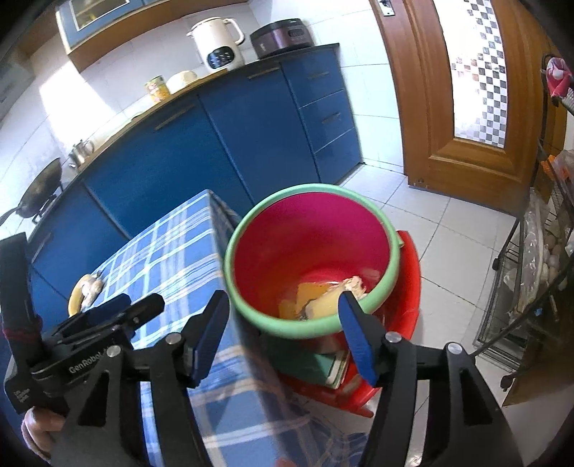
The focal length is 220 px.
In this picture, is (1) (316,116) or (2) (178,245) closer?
(2) (178,245)

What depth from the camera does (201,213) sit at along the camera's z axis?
0.419 meters

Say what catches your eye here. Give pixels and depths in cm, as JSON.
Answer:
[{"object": "red bucket", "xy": [311, 244], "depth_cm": 44.7}]

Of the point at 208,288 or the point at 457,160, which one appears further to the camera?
the point at 457,160

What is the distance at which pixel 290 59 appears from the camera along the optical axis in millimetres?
712

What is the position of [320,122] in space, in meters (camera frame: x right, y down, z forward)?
(0.169, -0.559, 0.961)

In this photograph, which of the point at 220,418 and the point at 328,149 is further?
the point at 328,149

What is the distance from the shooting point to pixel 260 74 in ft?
2.205

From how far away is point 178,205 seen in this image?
703mm

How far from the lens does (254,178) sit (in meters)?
0.867

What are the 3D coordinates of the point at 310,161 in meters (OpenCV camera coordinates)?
(0.121, -0.368, 1.018)

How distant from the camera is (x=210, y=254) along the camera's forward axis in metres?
0.315

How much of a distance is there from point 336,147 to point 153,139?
0.900 metres

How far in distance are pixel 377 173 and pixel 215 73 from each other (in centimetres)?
102.9

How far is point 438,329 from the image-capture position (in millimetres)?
554

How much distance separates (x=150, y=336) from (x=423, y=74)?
110.8 centimetres

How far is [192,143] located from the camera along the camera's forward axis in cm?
64.8

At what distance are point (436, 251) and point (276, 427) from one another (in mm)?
873
